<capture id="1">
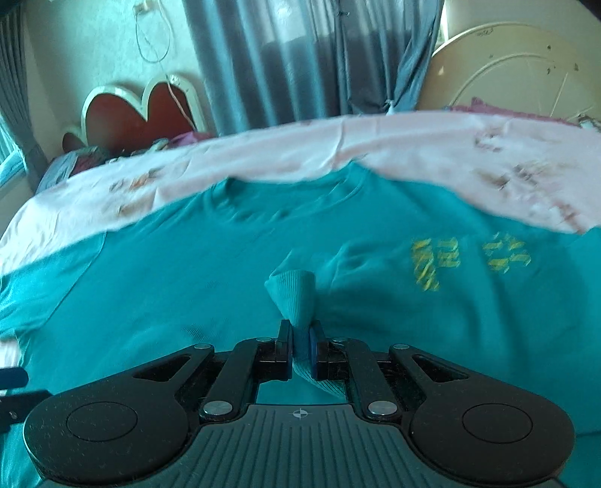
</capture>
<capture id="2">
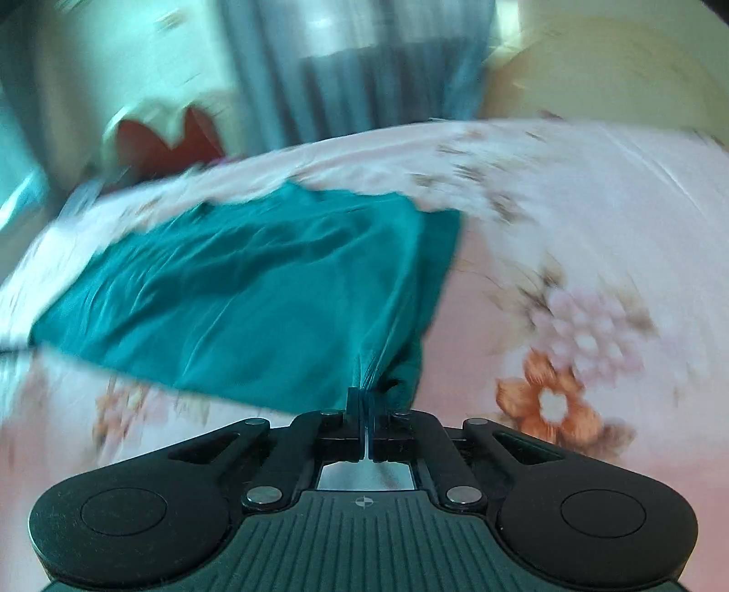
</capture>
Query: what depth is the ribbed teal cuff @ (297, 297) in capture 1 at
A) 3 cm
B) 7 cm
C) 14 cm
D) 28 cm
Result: C)
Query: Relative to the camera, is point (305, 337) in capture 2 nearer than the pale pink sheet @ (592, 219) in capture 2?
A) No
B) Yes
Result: B)
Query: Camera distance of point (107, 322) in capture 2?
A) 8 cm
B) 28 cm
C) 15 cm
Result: B)
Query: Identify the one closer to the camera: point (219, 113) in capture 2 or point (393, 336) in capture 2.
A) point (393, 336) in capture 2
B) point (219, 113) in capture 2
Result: A)
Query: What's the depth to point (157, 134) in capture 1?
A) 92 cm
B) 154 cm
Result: B)
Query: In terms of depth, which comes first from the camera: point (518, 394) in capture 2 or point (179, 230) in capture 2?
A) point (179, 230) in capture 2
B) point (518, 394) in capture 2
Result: B)
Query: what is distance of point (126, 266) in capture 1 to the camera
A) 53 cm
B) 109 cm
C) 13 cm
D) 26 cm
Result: D)
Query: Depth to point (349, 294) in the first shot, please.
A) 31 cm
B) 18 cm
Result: B)
